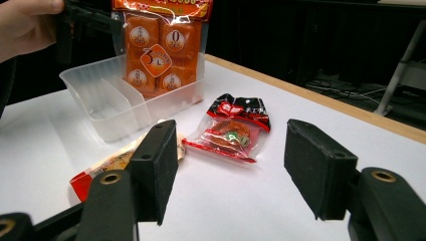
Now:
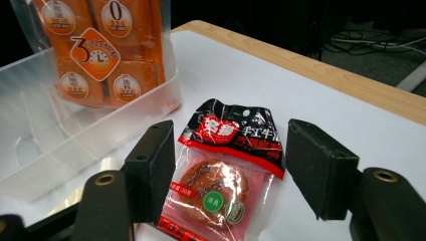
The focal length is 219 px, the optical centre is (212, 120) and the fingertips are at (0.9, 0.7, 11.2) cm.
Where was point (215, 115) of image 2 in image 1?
[228, 102]
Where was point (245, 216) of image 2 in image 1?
[249, 145]
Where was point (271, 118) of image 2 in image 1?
[263, 103]
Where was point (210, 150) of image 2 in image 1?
[227, 117]
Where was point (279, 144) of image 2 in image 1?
[267, 116]
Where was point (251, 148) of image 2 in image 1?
[251, 117]
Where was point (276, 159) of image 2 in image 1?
[266, 122]
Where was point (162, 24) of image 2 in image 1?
[200, 47]
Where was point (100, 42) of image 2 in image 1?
[161, 53]
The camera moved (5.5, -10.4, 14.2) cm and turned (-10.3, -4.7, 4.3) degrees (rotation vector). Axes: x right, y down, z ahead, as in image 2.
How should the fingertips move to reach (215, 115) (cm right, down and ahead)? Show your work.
In image 1: (228, 102)
Lens distortion: small
With the camera's turn undone = (228, 102) rotated by (10.3, 4.7, -4.3) degrees = (244, 59)
Parallax in y = 59 − 115 = -56 px
Pixels from centre = 59 − 120 = -61 px
Depth = (focal length × move down − pixels from centre × move ahead) ÷ parallax = (219 × (-10.4) − (-61) × 14.2) ÷ (-56) = (-2277.6 − (-866.2)) ÷ (-56) = -1411.4 ÷ (-56) = 25.2 cm
Right of the camera = (x − centre x) × depth ÷ focal length = (215 − 212) × 25.2 ÷ 219 = 0.3 cm
Down from the camera = (y − centre y) × depth ÷ focal length = (115 − 120) × 25.2 ÷ 219 = -0.6 cm
From the fingertips = (right, down, depth) − fingertips = (0.3, -0.6, 25.2) − (0.9, 0.7, 11.2) = (-0.6, -1.3, 14.0) cm
Would the fingertips close on that exact spot? no
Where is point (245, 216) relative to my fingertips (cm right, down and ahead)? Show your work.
In image 1: (249, 145)
Lens distortion: small
With the camera's turn undone = (249, 145) rotated by (10.3, 4.7, -4.3) degrees = (268, 102)
Parallax in y = 102 − 216 = -114 px
Pixels from centre = 102 − 120 = -18 px
Depth = (focal length × move down − pixels from centre × move ahead) ÷ parallax = (219 × (-10.4) − (-18) × 14.2) ÷ (-114) = (-2277.6 − (-255.6)) ÷ (-114) = -2022 ÷ (-114) = 17.7 cm
Right of the camera = (x − centre x) × depth ÷ focal length = (245 − 212) × 17.7 ÷ 219 = 2.7 cm
Down from the camera = (y − centre y) × depth ÷ focal length = (216 − 120) × 17.7 ÷ 219 = 7.8 cm
From the fingertips = (right, down, depth) − fingertips = (2.7, 7.8, 17.7) − (0.9, 0.7, 11.2) = (1.8, 7.1, 6.5) cm
Would the fingertips close on that exact spot? no
